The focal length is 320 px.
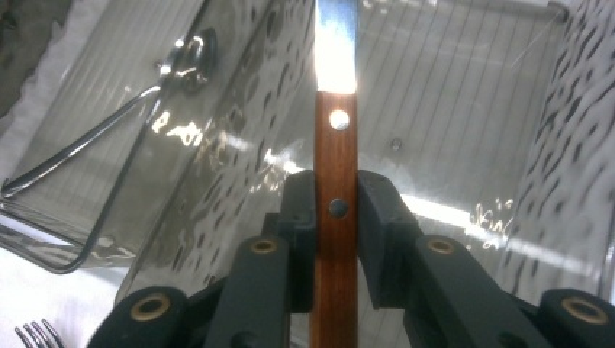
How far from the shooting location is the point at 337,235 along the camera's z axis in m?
0.086

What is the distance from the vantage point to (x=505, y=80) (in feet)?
0.650

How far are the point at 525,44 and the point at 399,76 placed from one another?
3.26 inches

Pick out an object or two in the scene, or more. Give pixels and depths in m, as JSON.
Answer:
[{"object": "wooden-handled knife", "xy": [335, 189], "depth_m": 0.084}]

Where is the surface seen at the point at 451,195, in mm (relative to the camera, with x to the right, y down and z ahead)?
(85, 12, 185)

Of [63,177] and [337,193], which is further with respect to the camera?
[63,177]

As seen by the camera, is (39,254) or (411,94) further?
(411,94)

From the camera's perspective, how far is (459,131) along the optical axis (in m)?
0.194

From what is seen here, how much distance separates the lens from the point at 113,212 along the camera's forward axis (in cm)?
13.2

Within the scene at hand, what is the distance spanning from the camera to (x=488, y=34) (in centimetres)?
20.8

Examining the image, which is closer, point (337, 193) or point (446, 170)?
point (337, 193)

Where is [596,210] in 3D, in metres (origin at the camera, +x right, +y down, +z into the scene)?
(0.105, 0.013, 0.114)

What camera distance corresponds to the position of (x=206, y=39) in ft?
0.508

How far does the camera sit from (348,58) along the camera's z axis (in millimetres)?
86

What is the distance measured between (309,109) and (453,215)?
4.33 inches

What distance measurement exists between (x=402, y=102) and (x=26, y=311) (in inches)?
10.95

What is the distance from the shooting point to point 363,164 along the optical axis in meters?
0.197

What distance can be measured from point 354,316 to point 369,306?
99 millimetres
